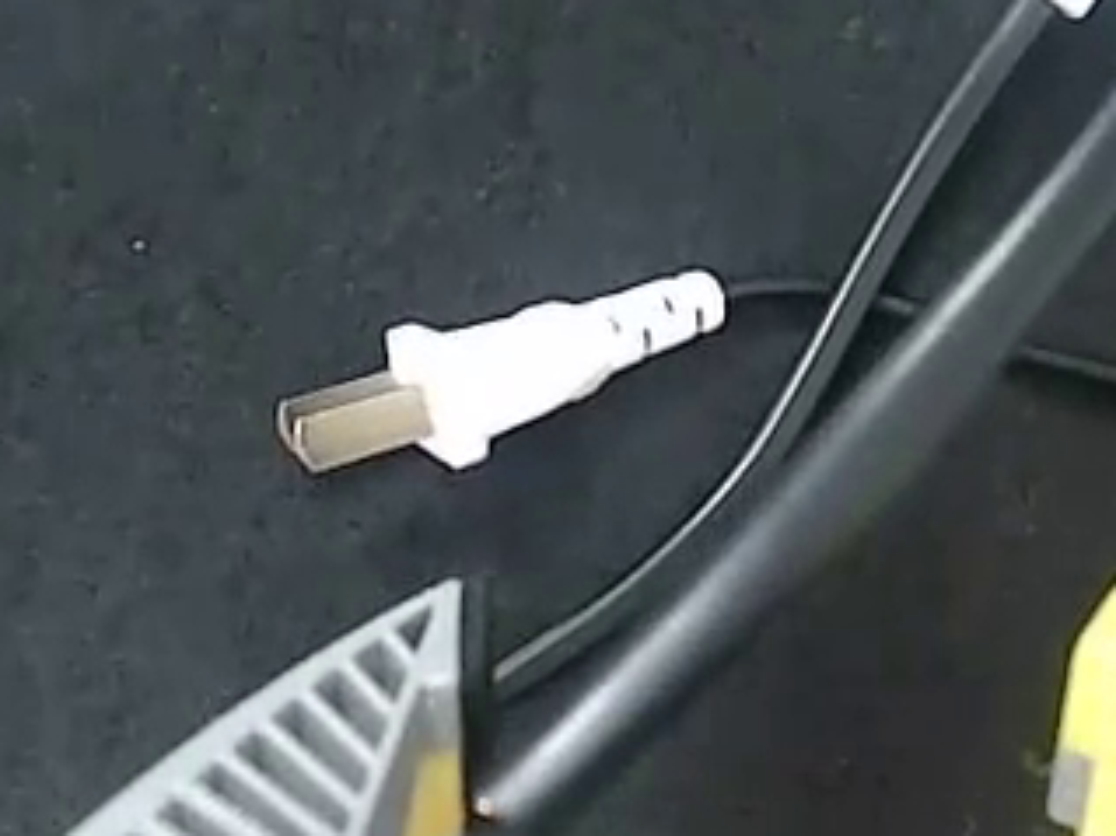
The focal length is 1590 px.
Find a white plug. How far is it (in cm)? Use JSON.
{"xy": [453, 390], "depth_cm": 17.5}
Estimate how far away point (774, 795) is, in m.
0.184
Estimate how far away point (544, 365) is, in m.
0.178
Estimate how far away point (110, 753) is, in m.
0.182
